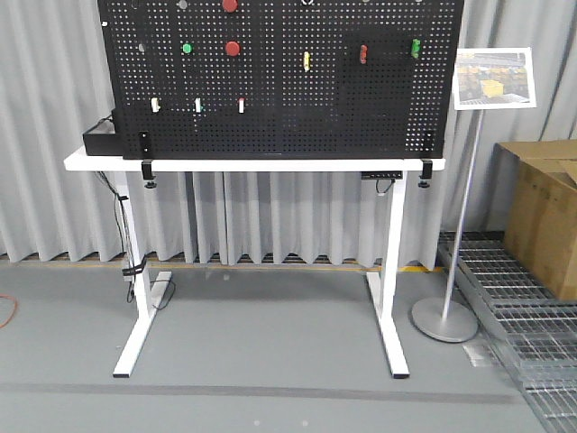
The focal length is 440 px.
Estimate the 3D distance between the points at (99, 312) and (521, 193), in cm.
202.8
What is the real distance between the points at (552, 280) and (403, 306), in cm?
63.0
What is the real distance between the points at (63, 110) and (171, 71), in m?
1.15
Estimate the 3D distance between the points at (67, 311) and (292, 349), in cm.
108.4
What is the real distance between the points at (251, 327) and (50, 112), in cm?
136.0
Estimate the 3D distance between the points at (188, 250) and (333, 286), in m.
0.77
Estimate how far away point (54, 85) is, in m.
2.08
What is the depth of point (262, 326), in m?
1.98
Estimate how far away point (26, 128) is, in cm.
210.6
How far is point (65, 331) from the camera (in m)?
1.96
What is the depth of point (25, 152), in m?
2.17
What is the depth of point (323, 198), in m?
2.25
